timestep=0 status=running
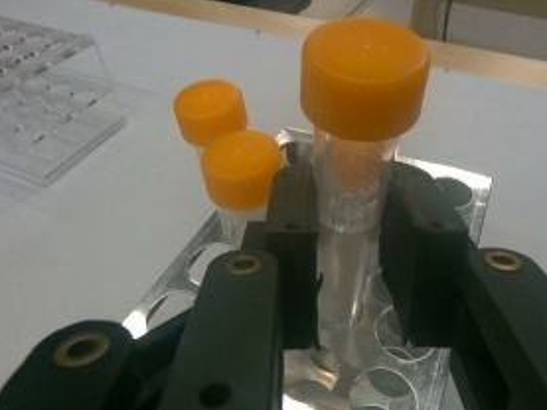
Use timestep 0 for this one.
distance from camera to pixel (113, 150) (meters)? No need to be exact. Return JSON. {"estimate_m": 0.33}
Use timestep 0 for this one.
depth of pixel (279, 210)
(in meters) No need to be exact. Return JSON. {"estimate_m": 0.08}
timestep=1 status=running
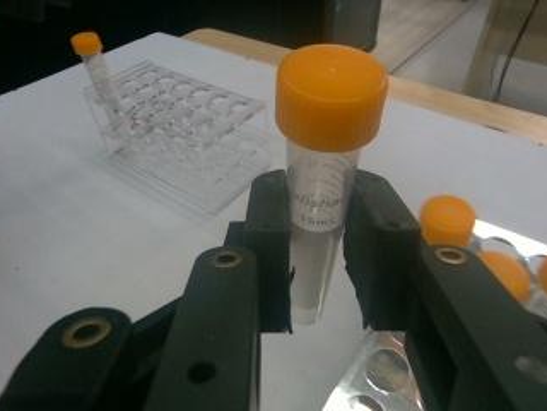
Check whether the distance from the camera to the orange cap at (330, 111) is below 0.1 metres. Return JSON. {"estimate": true}
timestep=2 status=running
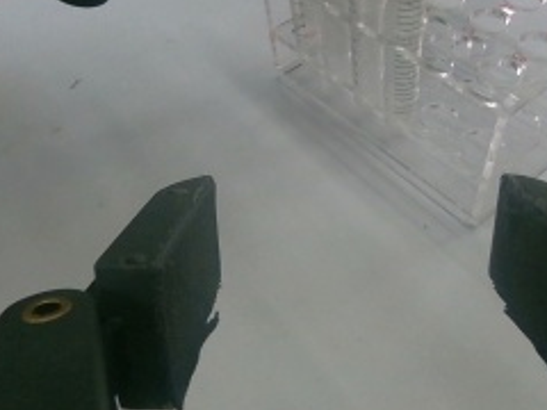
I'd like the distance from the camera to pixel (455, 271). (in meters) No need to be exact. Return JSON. {"estimate_m": 0.21}
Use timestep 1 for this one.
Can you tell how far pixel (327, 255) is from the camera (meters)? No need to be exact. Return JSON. {"estimate_m": 0.10}
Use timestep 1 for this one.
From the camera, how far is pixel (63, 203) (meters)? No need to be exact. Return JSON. {"estimate_m": 0.35}
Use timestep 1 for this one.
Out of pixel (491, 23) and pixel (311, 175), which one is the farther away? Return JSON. {"estimate": "pixel (491, 23)"}
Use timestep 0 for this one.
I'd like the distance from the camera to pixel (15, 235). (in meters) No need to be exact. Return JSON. {"estimate_m": 0.28}
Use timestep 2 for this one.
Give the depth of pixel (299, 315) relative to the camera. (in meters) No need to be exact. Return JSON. {"estimate_m": 0.21}
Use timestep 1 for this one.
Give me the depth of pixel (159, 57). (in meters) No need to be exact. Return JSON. {"estimate_m": 0.57}
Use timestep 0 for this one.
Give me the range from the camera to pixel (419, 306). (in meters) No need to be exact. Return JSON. {"estimate_m": 0.08}
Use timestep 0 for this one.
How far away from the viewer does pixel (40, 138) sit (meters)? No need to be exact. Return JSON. {"estimate_m": 0.30}
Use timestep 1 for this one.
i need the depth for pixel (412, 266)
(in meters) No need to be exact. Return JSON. {"estimate_m": 0.07}
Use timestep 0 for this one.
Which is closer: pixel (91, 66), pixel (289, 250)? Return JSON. {"estimate": "pixel (289, 250)"}
